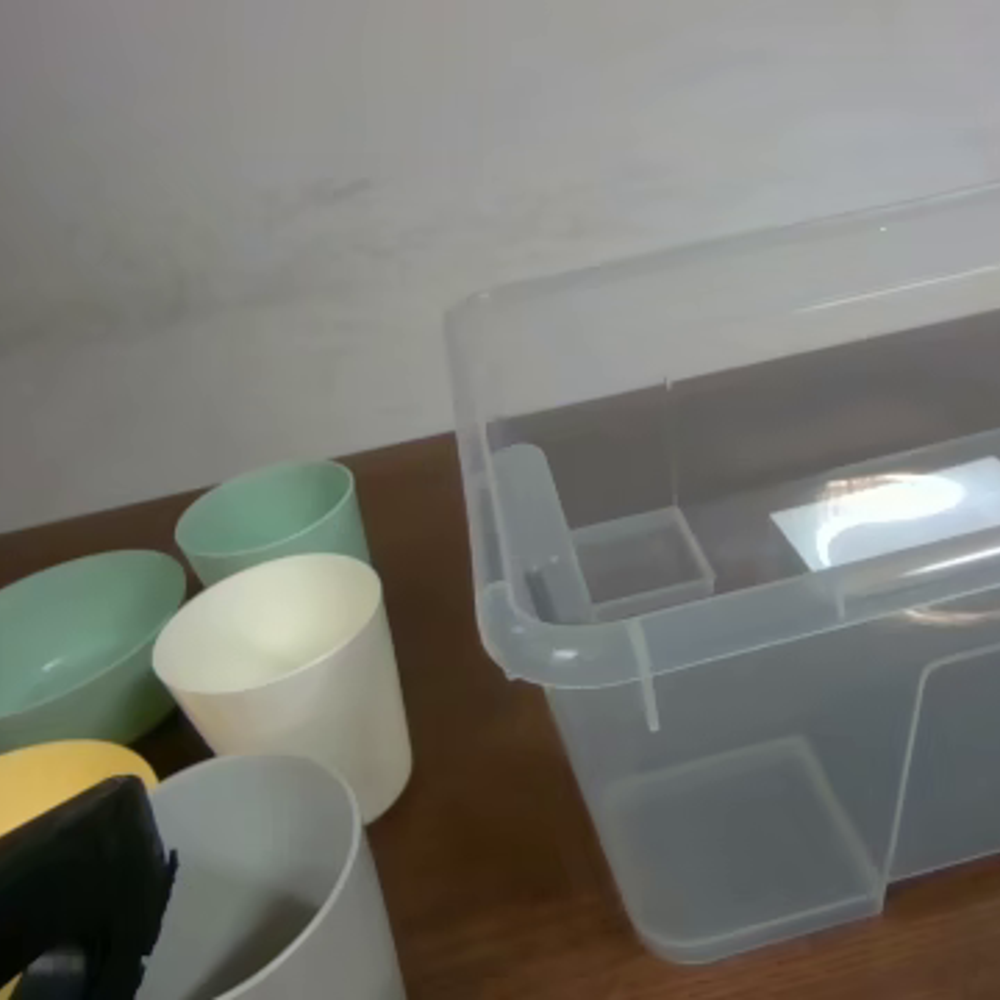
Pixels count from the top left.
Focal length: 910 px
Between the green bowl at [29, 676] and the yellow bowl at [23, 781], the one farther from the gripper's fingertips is the green bowl.
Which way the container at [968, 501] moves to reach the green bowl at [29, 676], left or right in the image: left.
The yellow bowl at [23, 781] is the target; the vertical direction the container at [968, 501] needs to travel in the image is down.
